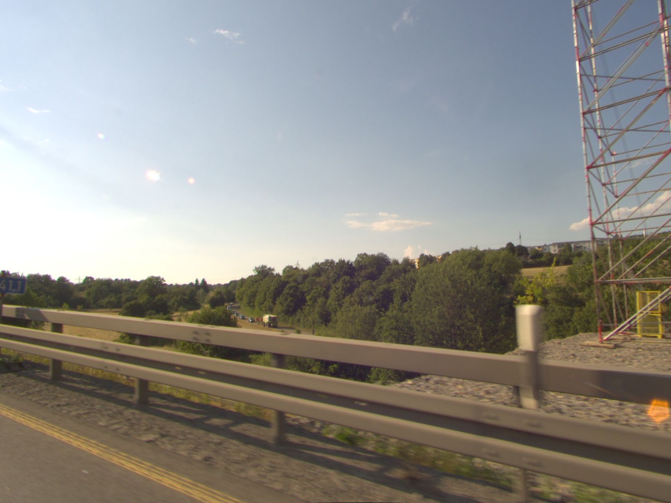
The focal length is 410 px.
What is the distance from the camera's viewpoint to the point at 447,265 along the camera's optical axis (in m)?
34.9

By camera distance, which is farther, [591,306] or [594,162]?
[591,306]

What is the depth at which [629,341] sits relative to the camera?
51.1 feet

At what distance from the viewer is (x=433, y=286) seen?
3199cm

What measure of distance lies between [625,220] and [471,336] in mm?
18309

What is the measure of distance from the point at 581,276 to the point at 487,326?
59390 mm

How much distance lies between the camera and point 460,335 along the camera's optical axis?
3044 cm

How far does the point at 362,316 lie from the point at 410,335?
12.3 meters

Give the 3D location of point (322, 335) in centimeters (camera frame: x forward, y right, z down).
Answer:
(4418, -139, 876)

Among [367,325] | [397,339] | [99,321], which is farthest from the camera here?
[367,325]

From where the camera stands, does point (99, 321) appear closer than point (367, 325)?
Yes

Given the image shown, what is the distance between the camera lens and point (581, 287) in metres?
74.9

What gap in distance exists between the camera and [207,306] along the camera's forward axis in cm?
6704

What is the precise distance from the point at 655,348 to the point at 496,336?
586 inches

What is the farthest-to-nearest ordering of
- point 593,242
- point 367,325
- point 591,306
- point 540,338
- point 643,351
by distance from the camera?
point 540,338
point 591,306
point 367,325
point 593,242
point 643,351

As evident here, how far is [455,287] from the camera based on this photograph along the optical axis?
30994 mm

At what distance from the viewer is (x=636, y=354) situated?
11907 millimetres

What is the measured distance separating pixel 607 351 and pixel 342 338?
33364mm

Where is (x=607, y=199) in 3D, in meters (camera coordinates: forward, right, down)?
(17.10, 11.67, -2.14)

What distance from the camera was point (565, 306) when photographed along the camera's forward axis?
7363 centimetres

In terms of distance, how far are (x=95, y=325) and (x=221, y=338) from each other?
61.5 meters

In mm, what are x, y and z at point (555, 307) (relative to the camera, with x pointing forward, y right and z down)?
(73403, 40455, 9909)

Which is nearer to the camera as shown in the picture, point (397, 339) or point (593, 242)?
point (593, 242)
